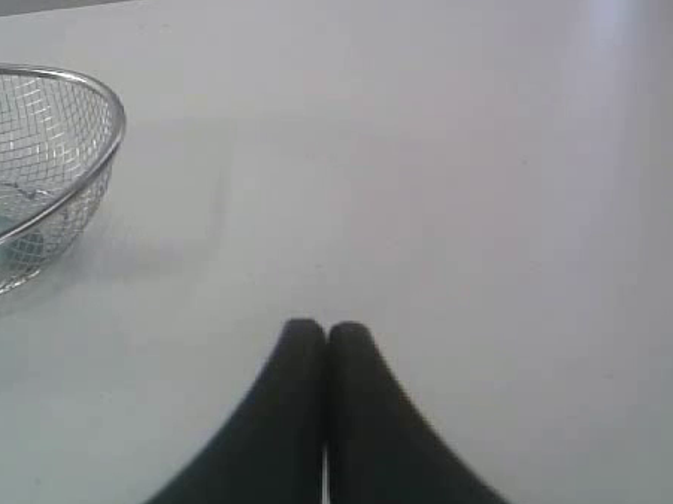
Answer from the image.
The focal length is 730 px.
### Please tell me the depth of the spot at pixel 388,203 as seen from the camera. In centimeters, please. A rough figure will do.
41 cm

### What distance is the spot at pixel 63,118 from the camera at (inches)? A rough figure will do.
17 in

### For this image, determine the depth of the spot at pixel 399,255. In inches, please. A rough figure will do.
15 in

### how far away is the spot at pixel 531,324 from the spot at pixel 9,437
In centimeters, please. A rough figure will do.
23 cm

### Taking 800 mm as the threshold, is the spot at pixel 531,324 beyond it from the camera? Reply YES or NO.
NO

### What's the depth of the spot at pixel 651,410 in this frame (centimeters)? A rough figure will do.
30 cm

